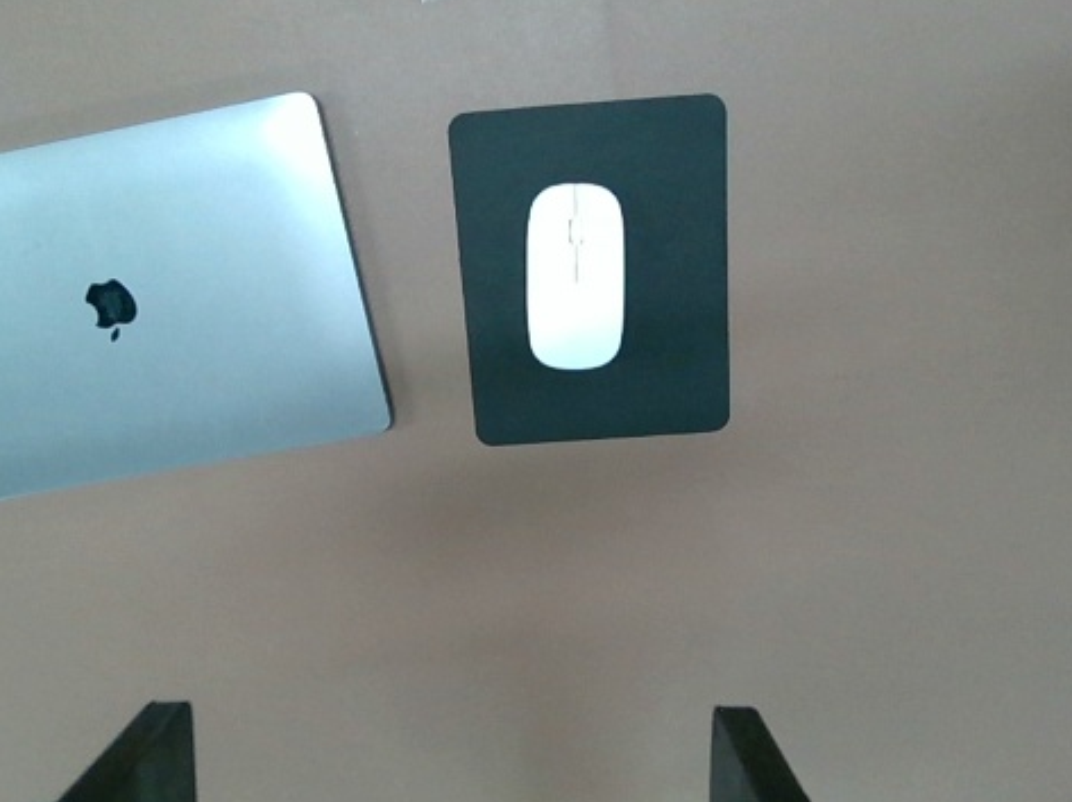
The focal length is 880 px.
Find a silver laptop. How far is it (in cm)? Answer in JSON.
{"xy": [128, 300], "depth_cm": 53.8}
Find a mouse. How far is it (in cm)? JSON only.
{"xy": [576, 220], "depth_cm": 52.6}
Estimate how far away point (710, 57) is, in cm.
49.9
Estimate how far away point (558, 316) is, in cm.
54.4
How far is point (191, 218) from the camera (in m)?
0.522
